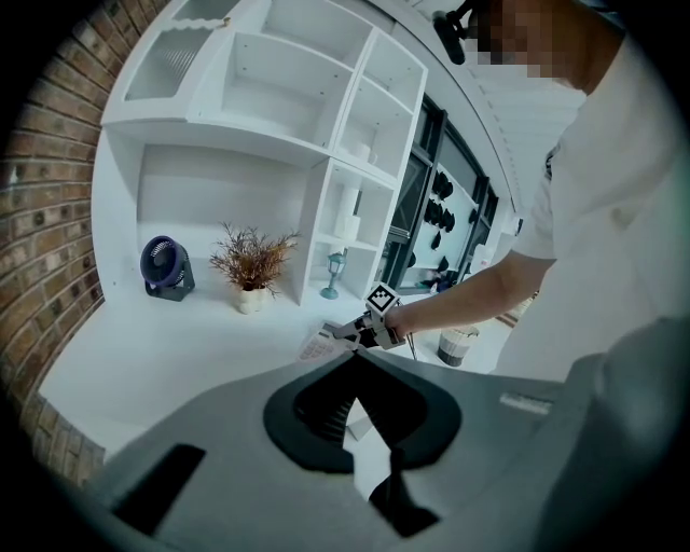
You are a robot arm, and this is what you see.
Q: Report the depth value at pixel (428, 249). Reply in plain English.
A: About 194 centimetres.
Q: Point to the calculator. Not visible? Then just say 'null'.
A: (319, 345)
